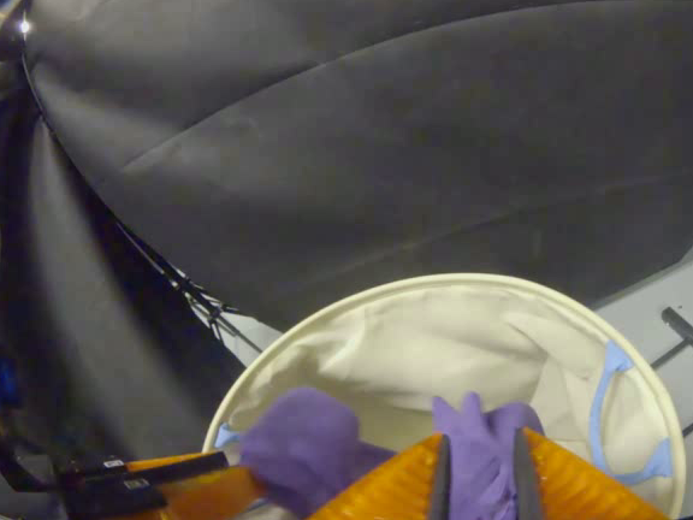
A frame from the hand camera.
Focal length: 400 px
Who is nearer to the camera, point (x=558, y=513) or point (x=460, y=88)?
Point (x=558, y=513)
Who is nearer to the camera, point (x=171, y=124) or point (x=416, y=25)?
Point (x=416, y=25)
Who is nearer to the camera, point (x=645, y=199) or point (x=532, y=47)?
Point (x=532, y=47)
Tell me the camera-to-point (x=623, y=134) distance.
43.4cm
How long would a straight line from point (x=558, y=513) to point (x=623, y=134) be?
58.3cm
